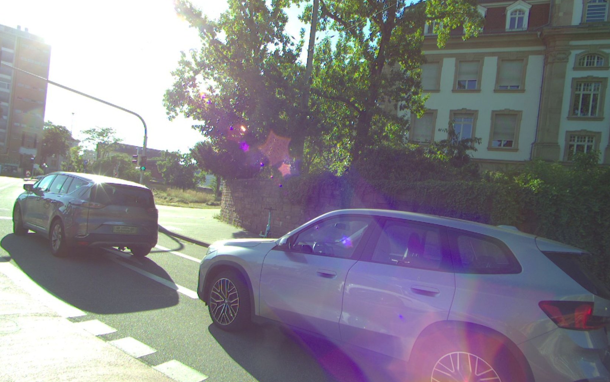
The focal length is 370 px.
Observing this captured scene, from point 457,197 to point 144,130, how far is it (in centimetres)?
1679

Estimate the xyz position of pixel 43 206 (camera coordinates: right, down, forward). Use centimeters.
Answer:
(-561, 32, 778)

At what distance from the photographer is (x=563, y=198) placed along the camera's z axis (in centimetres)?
830

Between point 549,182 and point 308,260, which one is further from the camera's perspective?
point 549,182

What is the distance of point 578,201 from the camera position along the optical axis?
8.23 metres

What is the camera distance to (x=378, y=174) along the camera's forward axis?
1165cm

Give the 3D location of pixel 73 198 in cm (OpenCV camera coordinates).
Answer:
(-452, 14, 711)

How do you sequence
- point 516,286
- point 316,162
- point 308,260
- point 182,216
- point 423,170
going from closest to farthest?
point 516,286, point 308,260, point 423,170, point 182,216, point 316,162

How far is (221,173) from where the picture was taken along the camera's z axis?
19.7 meters

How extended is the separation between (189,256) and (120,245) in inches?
99.6

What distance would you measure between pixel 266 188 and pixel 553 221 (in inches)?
417

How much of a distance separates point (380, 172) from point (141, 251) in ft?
23.8

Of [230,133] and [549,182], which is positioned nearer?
[549,182]

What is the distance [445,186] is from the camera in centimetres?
992

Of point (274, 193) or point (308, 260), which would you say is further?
point (274, 193)

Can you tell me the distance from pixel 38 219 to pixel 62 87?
37.6ft

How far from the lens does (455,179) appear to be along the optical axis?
10.3m

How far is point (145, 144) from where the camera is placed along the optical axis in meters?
20.3

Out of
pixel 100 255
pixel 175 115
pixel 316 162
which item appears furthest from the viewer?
pixel 316 162

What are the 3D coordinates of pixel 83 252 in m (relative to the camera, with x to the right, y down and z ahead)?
(-4.92, 1.31, 8.04)

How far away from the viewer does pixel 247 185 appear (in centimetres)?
1778

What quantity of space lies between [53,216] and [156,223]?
75.9 inches

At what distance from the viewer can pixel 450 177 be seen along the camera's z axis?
36.0 ft
